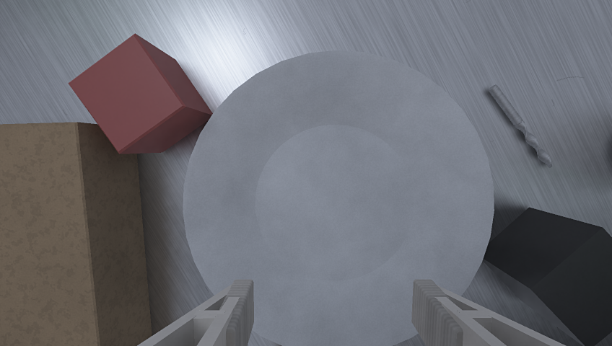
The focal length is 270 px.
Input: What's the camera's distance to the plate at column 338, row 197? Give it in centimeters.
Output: 17.8 cm
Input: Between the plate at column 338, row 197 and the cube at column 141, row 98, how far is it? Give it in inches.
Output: 4.8 in
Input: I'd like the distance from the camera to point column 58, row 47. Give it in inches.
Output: 6.9 in
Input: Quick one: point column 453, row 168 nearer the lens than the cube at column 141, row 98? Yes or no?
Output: no
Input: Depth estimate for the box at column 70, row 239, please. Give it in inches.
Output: 5.5 in
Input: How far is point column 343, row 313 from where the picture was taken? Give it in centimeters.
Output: 17.6 cm
